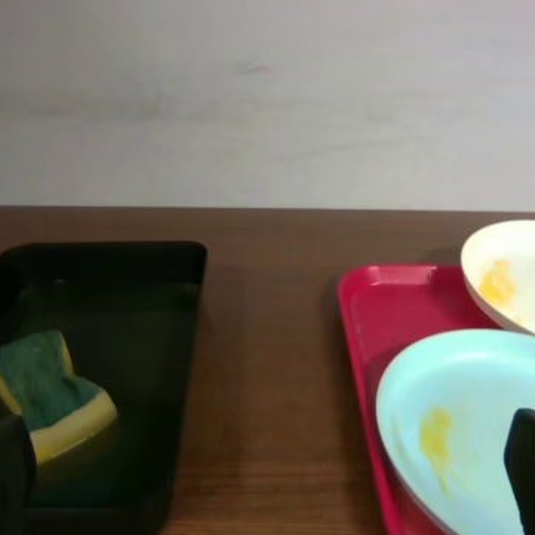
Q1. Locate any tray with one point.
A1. (358, 321)

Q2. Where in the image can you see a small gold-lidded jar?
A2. There isn't a small gold-lidded jar in this view.

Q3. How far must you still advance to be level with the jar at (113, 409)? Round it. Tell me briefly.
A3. I can't see the jar here.

